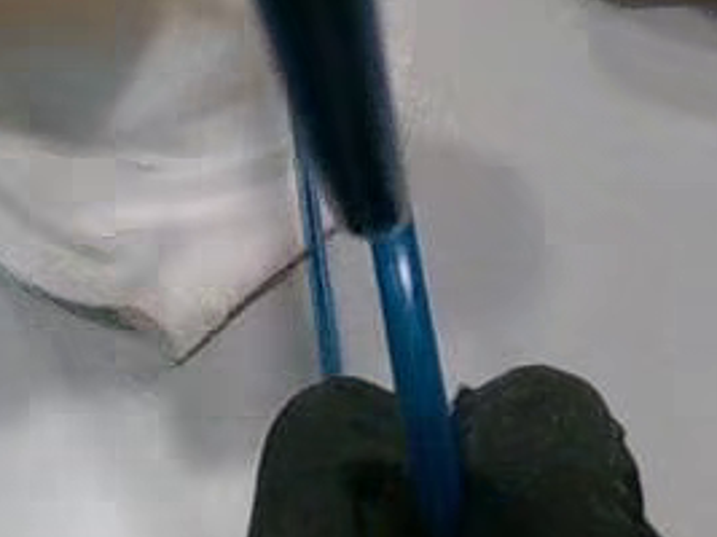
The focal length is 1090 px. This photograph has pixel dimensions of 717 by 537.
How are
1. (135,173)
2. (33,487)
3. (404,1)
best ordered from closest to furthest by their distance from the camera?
(33,487), (135,173), (404,1)

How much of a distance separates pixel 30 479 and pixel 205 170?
0.249ft

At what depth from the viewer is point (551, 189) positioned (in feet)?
0.715

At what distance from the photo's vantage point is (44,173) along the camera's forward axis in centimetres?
20.9

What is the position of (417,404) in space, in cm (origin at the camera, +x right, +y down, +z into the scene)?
(0.4, 1.0, 7.6)

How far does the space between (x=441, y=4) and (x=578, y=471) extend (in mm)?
215

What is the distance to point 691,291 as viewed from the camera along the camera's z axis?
0.196m

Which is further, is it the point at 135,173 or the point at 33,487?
the point at 135,173

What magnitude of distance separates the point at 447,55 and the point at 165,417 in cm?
12.2

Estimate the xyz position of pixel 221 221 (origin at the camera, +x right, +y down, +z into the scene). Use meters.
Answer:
(-0.026, -0.009, 0.205)

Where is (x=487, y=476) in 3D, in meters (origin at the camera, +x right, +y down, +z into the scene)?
(0.009, 0.015, 0.075)

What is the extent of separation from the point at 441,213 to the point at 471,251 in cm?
1.2

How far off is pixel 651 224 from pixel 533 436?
141 mm

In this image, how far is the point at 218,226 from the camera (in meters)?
0.203

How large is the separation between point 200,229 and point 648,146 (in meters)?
0.097

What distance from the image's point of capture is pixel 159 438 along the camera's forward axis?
0.168 m

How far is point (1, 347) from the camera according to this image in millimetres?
180

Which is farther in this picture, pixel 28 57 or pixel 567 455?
pixel 28 57

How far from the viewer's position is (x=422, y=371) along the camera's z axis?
0.076 meters

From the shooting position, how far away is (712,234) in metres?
0.209

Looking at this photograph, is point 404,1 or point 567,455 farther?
point 404,1

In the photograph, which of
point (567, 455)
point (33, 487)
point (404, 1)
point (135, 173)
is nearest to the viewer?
point (567, 455)

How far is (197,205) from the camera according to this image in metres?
0.207
